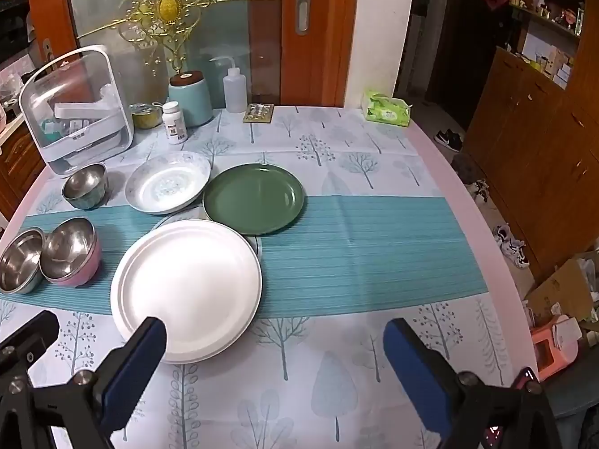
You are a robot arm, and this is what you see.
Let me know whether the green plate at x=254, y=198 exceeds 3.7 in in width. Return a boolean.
true
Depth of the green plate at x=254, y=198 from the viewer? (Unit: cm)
In camera coordinates, the green plate at x=254, y=198 has a depth of 48.5 cm.
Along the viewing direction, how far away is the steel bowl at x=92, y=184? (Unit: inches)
The camera is separated from the steel bowl at x=92, y=184 by 19.2 in.
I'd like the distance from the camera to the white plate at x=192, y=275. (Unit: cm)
The distance from the camera to the white plate at x=192, y=275 is 39.6 cm.
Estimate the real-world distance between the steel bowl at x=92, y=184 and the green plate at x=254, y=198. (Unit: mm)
The steel bowl at x=92, y=184 and the green plate at x=254, y=198 are 358 mm apart.
